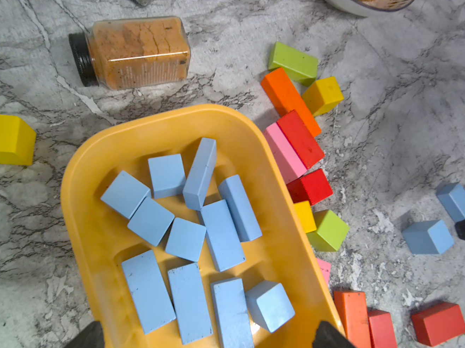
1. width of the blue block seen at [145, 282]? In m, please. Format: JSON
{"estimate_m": 0.028}
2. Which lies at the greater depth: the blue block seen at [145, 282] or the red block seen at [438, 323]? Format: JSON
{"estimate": "red block"}
